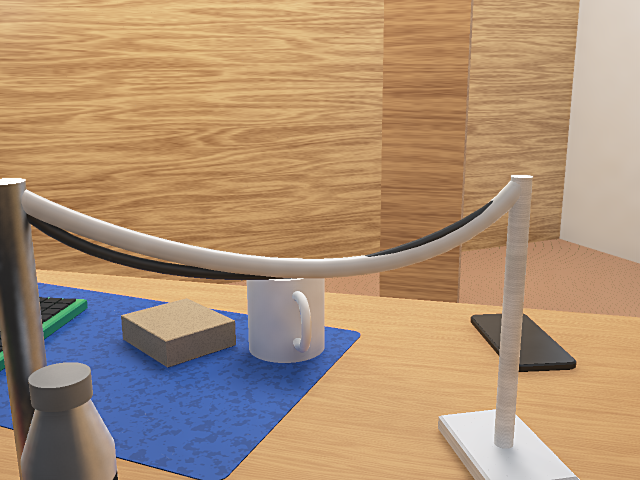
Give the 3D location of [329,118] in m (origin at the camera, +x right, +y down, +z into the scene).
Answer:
(0.048, -0.619, 3.408)

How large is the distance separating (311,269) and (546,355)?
0.358 m

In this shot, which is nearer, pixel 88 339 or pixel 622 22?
pixel 88 339

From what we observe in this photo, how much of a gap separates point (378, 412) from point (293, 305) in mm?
144

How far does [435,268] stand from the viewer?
2305 millimetres

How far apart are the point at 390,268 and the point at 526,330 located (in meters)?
0.362

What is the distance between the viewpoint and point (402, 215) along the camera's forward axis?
7.512 feet

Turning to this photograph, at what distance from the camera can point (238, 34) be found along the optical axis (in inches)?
123.13

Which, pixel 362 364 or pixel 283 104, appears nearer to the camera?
pixel 362 364

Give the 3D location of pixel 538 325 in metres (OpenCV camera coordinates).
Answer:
(0.259, 0.101, 0.793)

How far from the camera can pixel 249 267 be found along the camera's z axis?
435 mm

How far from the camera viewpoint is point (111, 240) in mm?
413

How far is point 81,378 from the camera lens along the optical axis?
0.338m

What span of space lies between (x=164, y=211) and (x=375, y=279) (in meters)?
1.108

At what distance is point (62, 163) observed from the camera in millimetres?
2945

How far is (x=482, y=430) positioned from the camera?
53.6 centimetres

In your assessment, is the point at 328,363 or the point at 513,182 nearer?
the point at 513,182
